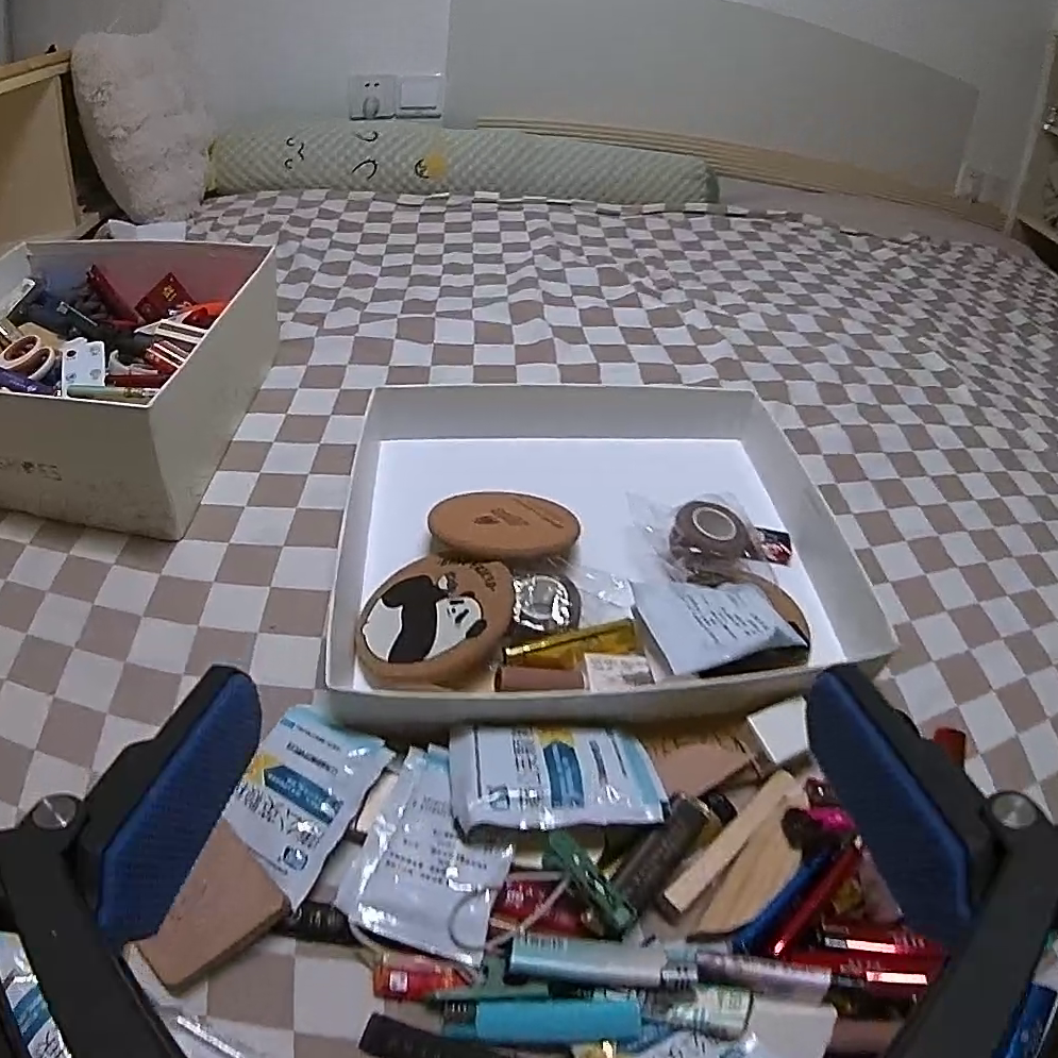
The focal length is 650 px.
Which is further off, the checkered bedspread near (x=908, y=358) or the panda near (x=418, y=618)? checkered bedspread
Would a 2.6 cm slot accommodate the panda near (x=418, y=618) widthwise? No
Tell me the distance between the checkered bedspread near (x=908, y=358) and the panda near (x=418, y=618). In cm, please. 68
